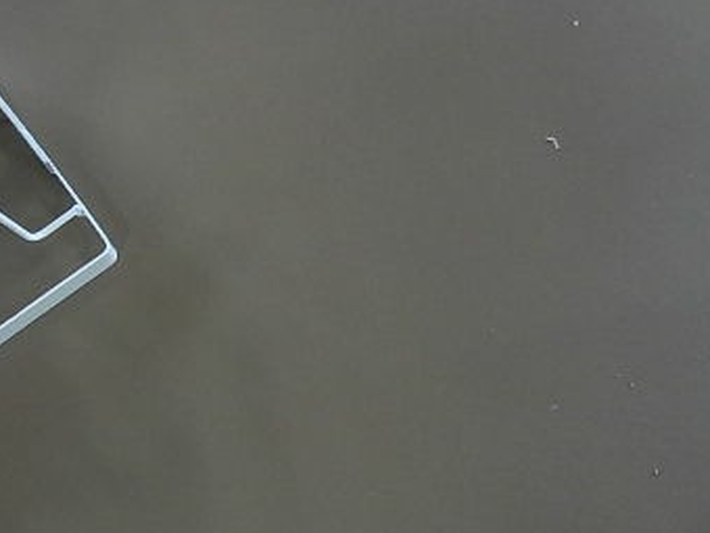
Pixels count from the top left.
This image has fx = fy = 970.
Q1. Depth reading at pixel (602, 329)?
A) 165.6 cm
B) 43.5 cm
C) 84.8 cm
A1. B

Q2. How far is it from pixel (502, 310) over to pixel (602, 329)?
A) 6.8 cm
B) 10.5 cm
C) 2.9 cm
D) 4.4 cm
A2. D

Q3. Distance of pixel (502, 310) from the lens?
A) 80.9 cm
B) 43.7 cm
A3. B

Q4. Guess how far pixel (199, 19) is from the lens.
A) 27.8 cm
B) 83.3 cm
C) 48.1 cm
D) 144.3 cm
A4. C

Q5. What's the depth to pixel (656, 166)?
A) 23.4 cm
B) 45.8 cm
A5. B

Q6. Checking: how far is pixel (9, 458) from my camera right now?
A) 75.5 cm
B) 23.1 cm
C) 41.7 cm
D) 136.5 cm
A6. C

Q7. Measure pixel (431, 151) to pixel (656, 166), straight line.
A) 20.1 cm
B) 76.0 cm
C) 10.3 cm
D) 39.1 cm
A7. C

